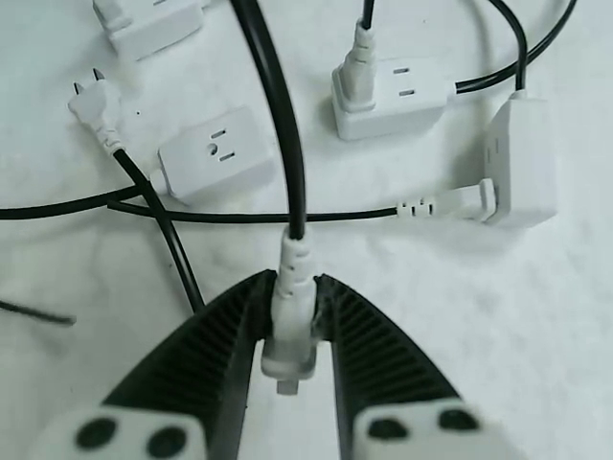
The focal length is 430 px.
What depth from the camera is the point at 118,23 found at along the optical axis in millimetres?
206

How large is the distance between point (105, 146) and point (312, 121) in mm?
97

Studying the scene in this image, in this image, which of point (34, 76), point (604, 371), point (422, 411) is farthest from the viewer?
point (34, 76)

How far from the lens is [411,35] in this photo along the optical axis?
0.218m

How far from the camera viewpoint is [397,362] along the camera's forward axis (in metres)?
0.094

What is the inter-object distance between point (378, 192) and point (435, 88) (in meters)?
0.050

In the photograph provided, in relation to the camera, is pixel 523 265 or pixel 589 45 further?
pixel 589 45

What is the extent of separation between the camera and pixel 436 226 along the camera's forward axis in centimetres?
18.9

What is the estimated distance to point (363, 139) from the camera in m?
0.204

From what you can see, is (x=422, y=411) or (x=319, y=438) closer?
(x=422, y=411)

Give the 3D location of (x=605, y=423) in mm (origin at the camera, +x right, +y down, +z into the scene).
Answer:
(115, 75, 162)

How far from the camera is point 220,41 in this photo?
22.6 cm

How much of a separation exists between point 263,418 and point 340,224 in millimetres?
85

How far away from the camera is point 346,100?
0.185 meters

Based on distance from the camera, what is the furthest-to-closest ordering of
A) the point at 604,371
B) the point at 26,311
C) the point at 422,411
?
the point at 26,311 → the point at 604,371 → the point at 422,411

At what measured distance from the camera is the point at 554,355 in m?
0.171

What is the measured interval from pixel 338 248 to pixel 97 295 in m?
0.108

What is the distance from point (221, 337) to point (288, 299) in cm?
2.3

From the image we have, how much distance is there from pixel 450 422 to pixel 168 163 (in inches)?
6.03

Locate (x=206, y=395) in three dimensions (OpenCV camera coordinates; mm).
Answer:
(-18, 33, 84)

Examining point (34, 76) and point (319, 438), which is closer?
point (319, 438)

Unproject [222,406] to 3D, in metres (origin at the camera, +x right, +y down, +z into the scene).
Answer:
(-0.015, 0.035, 0.083)

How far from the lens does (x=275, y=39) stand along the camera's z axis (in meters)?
0.224
